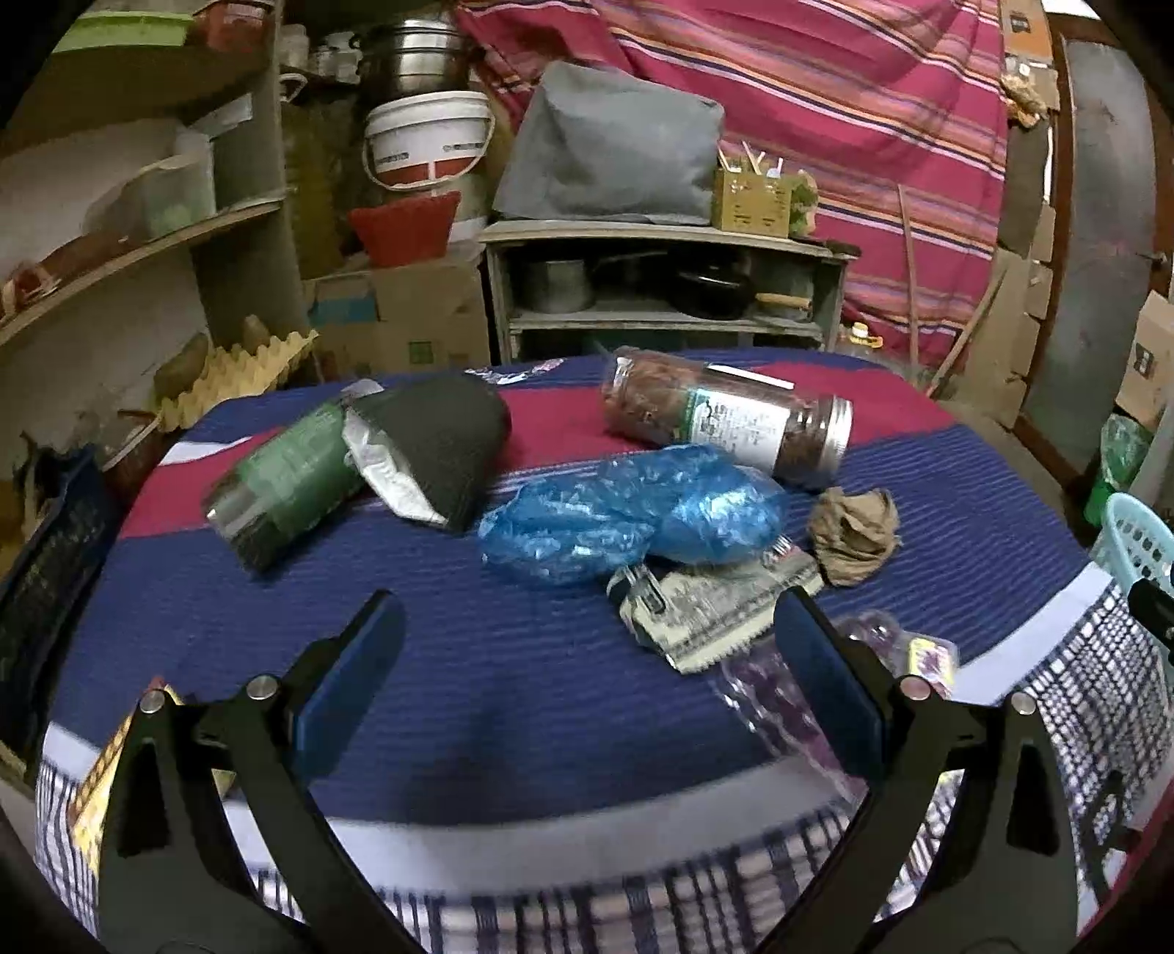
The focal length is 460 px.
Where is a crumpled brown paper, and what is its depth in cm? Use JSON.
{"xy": [855, 525], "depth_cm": 18.1}
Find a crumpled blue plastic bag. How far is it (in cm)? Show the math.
Position in the image: (632, 514)
Edges: (623, 454), (636, 564)
Span in the image = √((636 - 623)² + (564 - 454)²) = 111 px
Physical span ≈ 4.6 cm
Depth = focal length × physical span / span in the image = 460 × 4.6 / 111 = 19.1 cm
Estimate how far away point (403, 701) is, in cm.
15.3
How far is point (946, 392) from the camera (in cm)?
136.7
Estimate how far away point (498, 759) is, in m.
0.137
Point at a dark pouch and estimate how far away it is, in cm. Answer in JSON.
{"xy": [447, 443], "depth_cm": 22.0}
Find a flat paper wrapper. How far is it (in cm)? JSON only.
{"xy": [712, 610], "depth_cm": 17.4}
